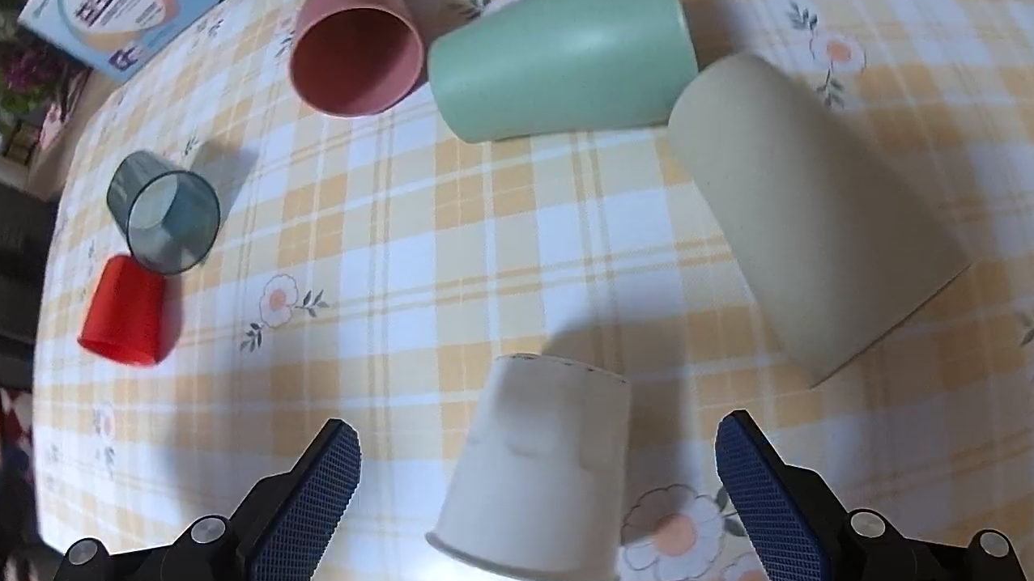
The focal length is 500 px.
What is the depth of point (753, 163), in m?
0.141
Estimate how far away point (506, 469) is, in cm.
13.9
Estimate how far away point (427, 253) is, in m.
0.230
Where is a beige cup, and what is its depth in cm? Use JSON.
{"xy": [534, 494], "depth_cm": 13.4}
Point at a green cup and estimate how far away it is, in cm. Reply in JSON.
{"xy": [597, 52], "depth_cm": 16.2}
